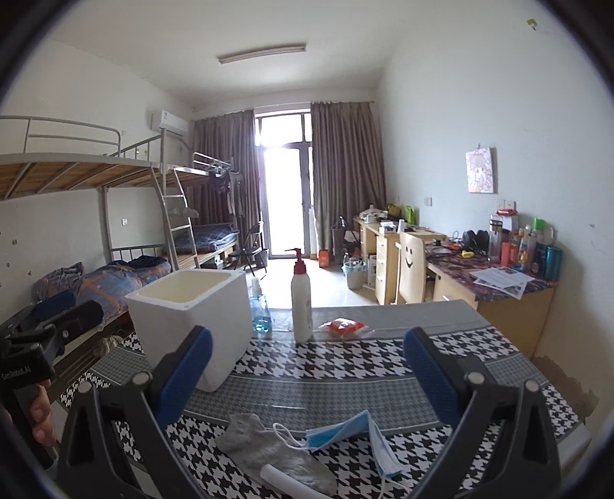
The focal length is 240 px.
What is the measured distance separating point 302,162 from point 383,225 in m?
2.427

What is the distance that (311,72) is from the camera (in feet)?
9.209

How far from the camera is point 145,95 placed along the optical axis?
2.151 m

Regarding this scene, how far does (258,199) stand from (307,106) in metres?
1.876

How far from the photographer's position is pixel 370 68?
101.51 inches

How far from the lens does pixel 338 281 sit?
3.028 metres

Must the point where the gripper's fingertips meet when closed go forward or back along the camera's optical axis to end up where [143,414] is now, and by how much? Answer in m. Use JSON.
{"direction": "back", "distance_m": 0.085}

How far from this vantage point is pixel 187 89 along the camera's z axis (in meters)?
2.728

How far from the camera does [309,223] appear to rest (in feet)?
13.315

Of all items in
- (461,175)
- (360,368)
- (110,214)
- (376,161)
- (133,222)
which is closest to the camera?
(360,368)

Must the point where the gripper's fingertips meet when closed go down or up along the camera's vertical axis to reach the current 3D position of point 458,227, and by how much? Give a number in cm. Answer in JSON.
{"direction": "up", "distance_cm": 30.4}

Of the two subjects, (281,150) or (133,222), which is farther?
(281,150)

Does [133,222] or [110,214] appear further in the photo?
[133,222]

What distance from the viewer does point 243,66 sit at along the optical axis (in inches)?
96.40

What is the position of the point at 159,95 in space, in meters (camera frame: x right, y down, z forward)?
(-2.348, -2.639, 2.458)

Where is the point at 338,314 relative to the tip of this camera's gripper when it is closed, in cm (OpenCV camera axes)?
(7.8, 10.1, 47.1)

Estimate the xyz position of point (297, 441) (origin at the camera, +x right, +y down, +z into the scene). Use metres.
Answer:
(-0.013, 0.236, 0.242)

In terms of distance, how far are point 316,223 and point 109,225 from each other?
3097 mm

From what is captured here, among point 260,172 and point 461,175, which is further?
point 260,172

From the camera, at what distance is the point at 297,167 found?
12.635 ft

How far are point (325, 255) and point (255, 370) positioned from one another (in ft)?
10.638

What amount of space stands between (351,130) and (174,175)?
289.5 cm

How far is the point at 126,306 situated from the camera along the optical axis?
45.41 inches

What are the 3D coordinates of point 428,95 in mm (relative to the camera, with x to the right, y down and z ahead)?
(1151, -1584, 1606)

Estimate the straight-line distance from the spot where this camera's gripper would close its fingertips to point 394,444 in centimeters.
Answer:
24.5

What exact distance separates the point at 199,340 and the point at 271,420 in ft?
0.885

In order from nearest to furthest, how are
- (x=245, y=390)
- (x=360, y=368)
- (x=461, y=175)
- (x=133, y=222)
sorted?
(x=245, y=390) → (x=360, y=368) → (x=461, y=175) → (x=133, y=222)
